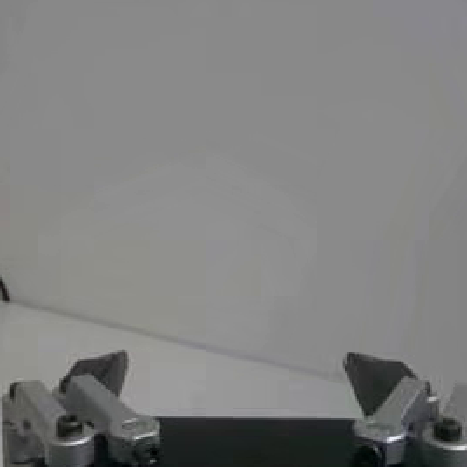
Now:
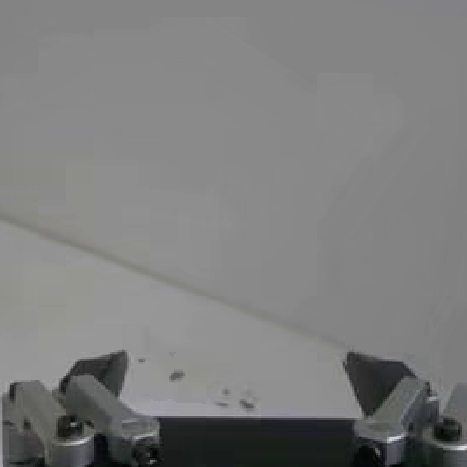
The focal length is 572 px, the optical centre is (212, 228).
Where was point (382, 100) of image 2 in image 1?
[381, 162]
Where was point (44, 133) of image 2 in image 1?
[75, 227]
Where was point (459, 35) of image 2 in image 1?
[440, 99]
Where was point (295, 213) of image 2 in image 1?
[316, 272]
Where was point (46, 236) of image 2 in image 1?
[85, 321]
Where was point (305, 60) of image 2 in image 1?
[307, 135]
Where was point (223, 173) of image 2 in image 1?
[246, 244]
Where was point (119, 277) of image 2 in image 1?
[160, 352]
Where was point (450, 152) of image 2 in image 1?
[449, 201]
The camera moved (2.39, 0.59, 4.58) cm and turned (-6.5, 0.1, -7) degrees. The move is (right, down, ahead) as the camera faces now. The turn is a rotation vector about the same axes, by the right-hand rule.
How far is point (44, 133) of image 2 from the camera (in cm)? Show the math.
Same point in image 1: (75, 227)
Lens distortion: small
Without the rotation = (75, 227) rotated by (6.5, -0.1, 7) degrees = (78, 145)
Disparity in x = 78 - 44 = 34 px
Pixels from centre = 78 - 212 = -134 px
Depth = (focal length × move right - pixels from centre × move ahead) / disparity = (572 × 2.39 - (-134) × 4.58) / 34 = (1367.08 - (-613.72)) / 34 = 1980.8 / 34 = 58.3 cm
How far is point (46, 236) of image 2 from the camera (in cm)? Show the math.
Same point in image 1: (85, 321)
Lens distortion: small
Without the rotation = (85, 321) rotated by (6.5, -0.1, 7) degrees = (79, 240)
Disparity in x = 79 - 46 = 33 px
Pixels from centre = 79 - 212 = -133 px
Depth = (focal length × move right - pixels from centre × move ahead) / disparity = (572 × 2.39 - (-133) × 4.58) / 33 = (1367.08 - (-609.14)) / 33 = 1976.22 / 33 = 59.9 cm
